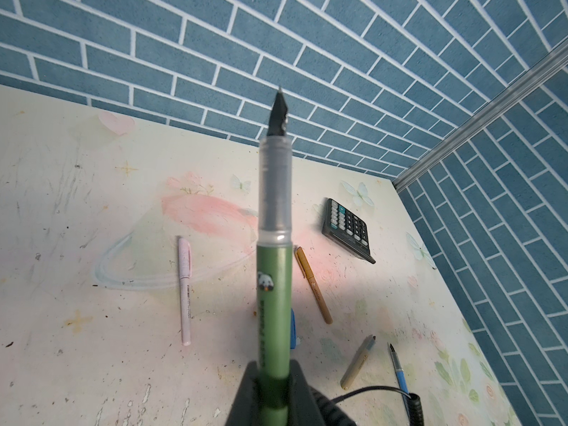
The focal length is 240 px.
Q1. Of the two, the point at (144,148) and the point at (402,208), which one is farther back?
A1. the point at (402,208)

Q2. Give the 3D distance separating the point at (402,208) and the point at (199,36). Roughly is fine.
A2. 0.70 m

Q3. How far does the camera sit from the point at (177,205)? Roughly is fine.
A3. 0.38 m

